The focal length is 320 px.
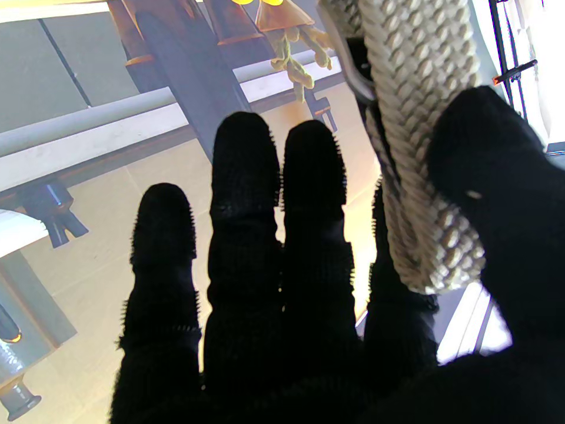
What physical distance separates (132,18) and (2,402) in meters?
0.371

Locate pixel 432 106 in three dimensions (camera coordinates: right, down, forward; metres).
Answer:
(0.040, -0.028, 0.084)

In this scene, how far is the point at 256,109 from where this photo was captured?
42.4 centimetres

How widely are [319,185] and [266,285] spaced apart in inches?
1.41

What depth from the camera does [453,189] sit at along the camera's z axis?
0.071 metres

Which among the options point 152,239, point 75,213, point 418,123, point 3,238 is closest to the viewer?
point 418,123

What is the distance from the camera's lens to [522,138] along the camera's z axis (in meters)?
0.064

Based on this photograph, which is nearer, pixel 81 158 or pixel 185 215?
pixel 185 215

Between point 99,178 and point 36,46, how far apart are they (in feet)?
0.418

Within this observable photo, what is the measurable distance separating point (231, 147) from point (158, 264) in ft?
0.147

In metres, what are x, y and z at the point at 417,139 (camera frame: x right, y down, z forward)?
(0.036, -0.019, 0.083)

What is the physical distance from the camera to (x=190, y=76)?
0.378 meters

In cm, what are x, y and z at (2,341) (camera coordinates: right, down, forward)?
(-22.1, 10.2, 26.4)

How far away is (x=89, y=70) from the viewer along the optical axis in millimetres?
321

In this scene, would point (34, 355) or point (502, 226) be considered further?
point (34, 355)

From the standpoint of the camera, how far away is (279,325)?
9.3cm

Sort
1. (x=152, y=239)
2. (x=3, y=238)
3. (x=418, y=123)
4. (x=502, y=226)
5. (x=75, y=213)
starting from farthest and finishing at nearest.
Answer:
(x=75, y=213) → (x=3, y=238) → (x=152, y=239) → (x=418, y=123) → (x=502, y=226)

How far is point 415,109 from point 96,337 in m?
0.328

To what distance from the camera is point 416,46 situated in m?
0.083

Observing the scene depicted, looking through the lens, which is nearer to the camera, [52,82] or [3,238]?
[3,238]

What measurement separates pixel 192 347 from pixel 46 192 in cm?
26.7

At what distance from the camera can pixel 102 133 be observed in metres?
0.321

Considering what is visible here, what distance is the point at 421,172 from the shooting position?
82mm
